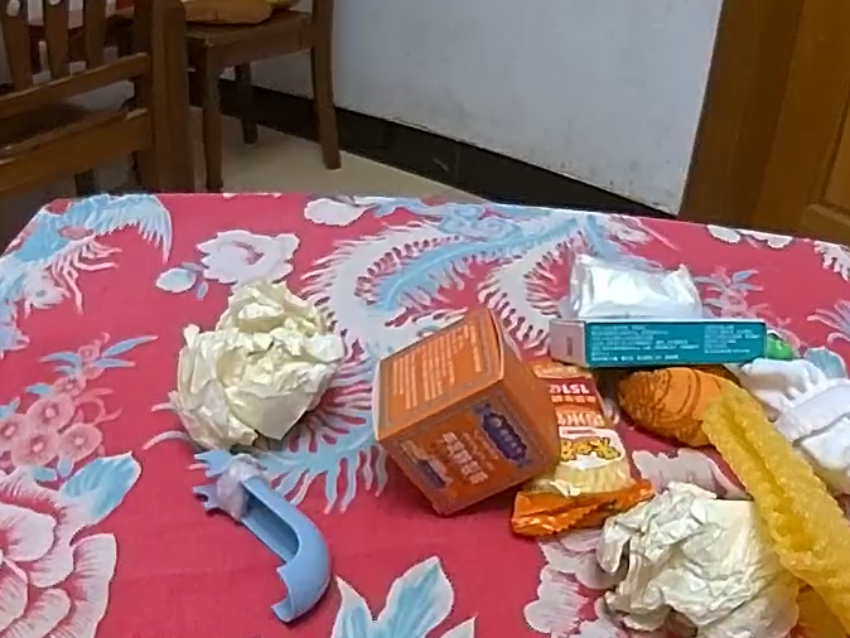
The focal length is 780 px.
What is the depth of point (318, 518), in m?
0.28
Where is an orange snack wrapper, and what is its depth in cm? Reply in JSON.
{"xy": [592, 484], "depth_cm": 27.7}
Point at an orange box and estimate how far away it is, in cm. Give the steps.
Position in the image: (465, 416)
Endpoints: (421, 340), (502, 491)
Span in the image = √((502 − 421)² + (491 − 340)²) = 171 px
Real span ≈ 6.1 cm
Distance = focal length × real span ÷ span in the image = 780 × 6.1 ÷ 171 = 27.8 cm
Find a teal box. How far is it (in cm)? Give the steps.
Position in the image: (633, 343)
Endpoints: (547, 343), (766, 343)
Span in the image = 766 − 547 = 219 px
Real span ≈ 10.1 cm
Distance = focal length × real span ÷ span in the image = 780 × 10.1 ÷ 219 = 36.0 cm
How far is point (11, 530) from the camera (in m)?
0.25
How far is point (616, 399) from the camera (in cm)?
34.9
